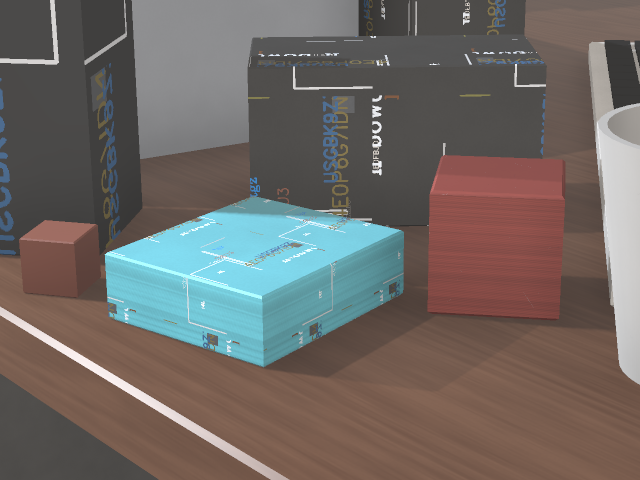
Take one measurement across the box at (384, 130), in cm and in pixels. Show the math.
Actual size ≈ 12.7 cm
Edge pixels: (249, 132), (543, 129)
Apparent size = sqrt((543 - 249)^2 + (132 - 129)^2) = 294 px
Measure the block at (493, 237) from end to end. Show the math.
Actual size ≈ 4.8 cm
Edge pixels: (429, 235), (562, 240)
Apparent size = sqrt((562 - 429)^2 + (240 - 235)^2) = 133 px
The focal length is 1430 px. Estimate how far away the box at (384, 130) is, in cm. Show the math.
Distance from the camera = focal length * actual size / apparent size = 1430 * 12.7 / 294 = 61.8 cm
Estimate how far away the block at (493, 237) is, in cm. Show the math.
Distance from the camera = focal length * actual size / apparent size = 1430 * 4.8 / 133 = 51.6 cm
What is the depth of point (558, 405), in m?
0.467
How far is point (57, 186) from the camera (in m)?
0.591
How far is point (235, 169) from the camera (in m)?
0.722
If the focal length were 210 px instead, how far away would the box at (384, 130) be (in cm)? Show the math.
Distance from the camera = focal length * actual size / apparent size = 210 * 12.7 / 294 = 9.1 cm
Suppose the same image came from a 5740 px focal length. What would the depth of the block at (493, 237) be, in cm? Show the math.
Distance from the camera = focal length * actual size / apparent size = 5740 * 4.8 / 133 = 207.2 cm
